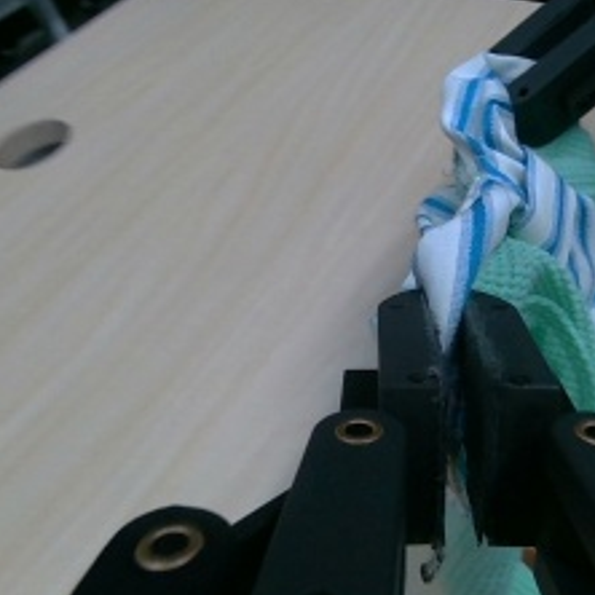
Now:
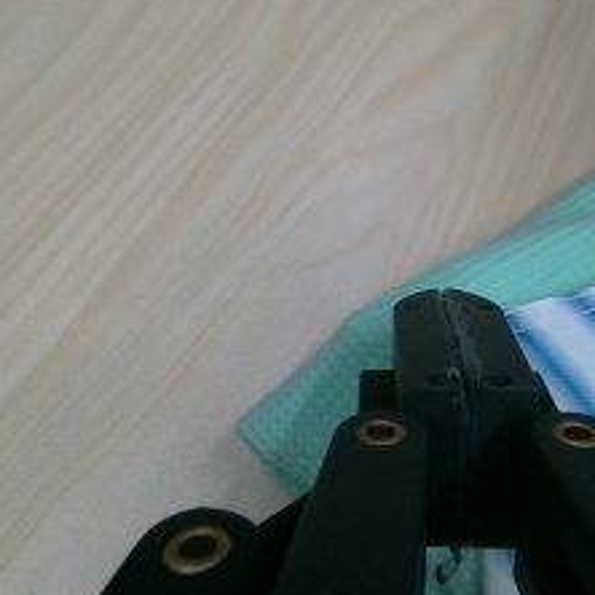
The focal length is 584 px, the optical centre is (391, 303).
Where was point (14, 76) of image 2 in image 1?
[133, 300]
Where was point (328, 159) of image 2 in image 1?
[332, 349]
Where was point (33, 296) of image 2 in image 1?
[138, 449]
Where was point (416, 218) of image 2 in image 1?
hidden
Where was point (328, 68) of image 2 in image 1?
[335, 285]
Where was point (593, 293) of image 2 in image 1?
hidden
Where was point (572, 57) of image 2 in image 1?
hidden
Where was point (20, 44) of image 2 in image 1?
[138, 279]
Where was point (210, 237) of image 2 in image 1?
[252, 406]
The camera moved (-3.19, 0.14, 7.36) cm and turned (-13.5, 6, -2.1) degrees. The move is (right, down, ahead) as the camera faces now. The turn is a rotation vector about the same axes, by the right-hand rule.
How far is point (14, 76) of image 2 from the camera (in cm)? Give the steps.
Same point in image 1: (133, 300)
Lens distortion: small
Without the rotation = (133, 300) rotated by (13.5, -6, 2.1) degrees = (49, 144)
Shift in y = 144 - 76 = 68 px
Pixels from centre = 144 - 303 = -159 px
Depth = (focal length * move down - pixels from centre * move ahead) / shift = (584 * 0.14 - (-159) * 7.36) / 68 = (81.76 - (-1170.24)) / 68 = 1252 / 68 = 18.4 cm
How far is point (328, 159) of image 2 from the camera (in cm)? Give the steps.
Same point in image 1: (332, 349)
Lens distortion: small
Without the rotation = (332, 349) rotated by (13.5, -6, 2.1) degrees = (269, 207)
Shift in x = 269 - 328 = -59 px
Pixels from centre = 269 - 391 = -122 px
Depth = (focal length * move right - pixels from centre * move ahead) / shift = (584 * (-3.19) - (-122) * 7.36) / (-59) = (-1862.96 - (-897.92)) / (-59) = -965.04 / (-59) = 16.4 cm
